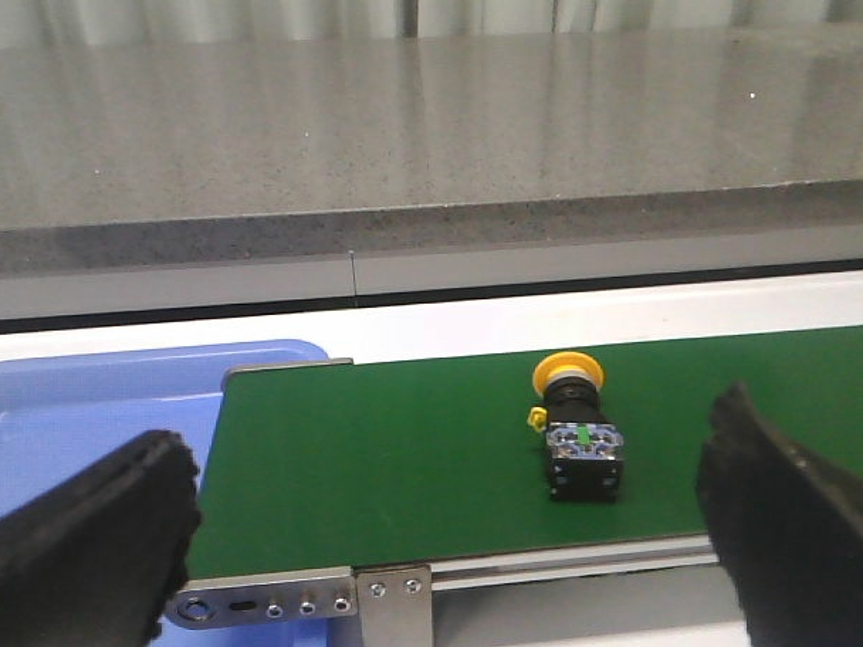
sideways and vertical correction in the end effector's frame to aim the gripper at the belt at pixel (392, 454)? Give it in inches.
Move 1.0in left and 5.0in down.
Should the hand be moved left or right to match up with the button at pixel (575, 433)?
Right for the button at pixel (575, 433).
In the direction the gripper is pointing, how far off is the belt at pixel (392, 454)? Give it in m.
That'd be 0.222m.
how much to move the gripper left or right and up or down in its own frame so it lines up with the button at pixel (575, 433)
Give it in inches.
You'd move 2.5in right and 4.0in down.
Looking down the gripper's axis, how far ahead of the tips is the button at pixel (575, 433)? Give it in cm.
19.7cm from the fingertips.
